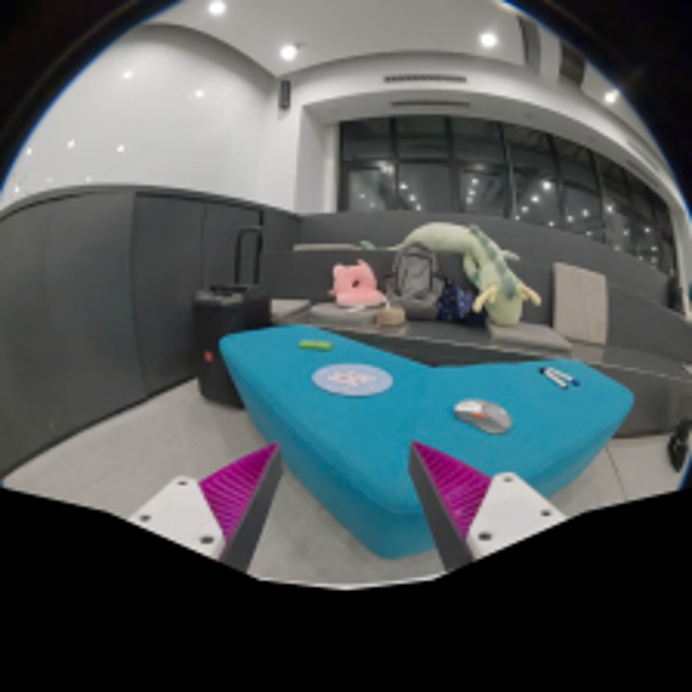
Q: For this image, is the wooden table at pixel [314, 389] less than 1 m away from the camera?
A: no wooden table in view
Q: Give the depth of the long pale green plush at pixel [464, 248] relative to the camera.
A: 1.42 m
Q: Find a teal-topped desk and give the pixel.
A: [434, 418]
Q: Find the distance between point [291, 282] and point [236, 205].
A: 0.72 m
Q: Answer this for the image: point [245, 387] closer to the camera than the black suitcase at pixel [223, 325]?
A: yes
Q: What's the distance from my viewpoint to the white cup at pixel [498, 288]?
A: no white cup in view
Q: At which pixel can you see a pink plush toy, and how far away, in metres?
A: [359, 285], 1.70 m
